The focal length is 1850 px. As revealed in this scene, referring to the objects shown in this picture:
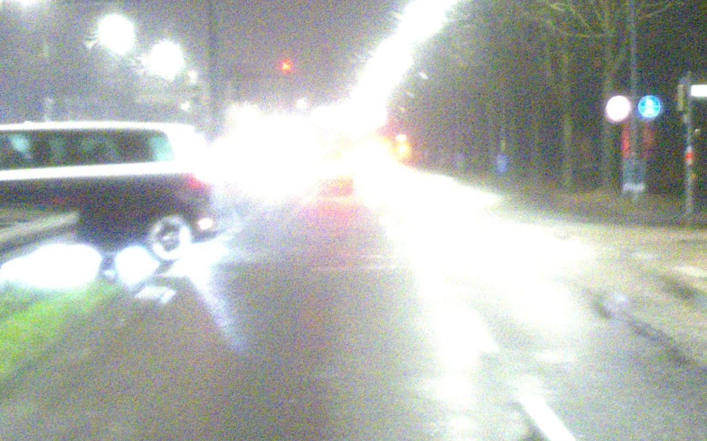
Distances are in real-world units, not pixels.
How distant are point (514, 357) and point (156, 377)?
2978 mm

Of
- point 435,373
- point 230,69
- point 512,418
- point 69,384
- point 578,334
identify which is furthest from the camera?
point 230,69

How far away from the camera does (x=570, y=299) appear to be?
18.8 meters

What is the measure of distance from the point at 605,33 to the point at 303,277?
37.3m

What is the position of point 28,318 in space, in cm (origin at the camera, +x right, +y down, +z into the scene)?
(-252, 76, 1435)

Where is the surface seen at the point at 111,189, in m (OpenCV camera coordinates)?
(-3.10, -0.39, 23.65)

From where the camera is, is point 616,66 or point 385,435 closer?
point 385,435

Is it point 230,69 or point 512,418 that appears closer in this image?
point 512,418

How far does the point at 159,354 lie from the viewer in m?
14.3

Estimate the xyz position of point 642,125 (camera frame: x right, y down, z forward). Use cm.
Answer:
(826, -270, 5275)

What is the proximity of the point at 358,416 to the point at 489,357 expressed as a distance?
341cm

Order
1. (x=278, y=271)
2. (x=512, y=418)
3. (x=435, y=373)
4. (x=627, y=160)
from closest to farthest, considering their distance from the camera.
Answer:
(x=512, y=418) < (x=435, y=373) < (x=278, y=271) < (x=627, y=160)

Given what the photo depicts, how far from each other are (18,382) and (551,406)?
3358mm

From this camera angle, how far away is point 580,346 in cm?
1481

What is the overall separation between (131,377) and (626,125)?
135 ft

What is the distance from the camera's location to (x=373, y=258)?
26136 millimetres

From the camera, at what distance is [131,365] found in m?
13.3

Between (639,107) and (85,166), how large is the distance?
31.5 metres

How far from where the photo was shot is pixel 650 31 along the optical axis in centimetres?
5252

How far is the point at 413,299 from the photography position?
63.2ft

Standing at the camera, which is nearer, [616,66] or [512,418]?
[512,418]

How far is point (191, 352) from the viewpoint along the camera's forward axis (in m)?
14.4

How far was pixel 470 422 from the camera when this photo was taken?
10.7 metres
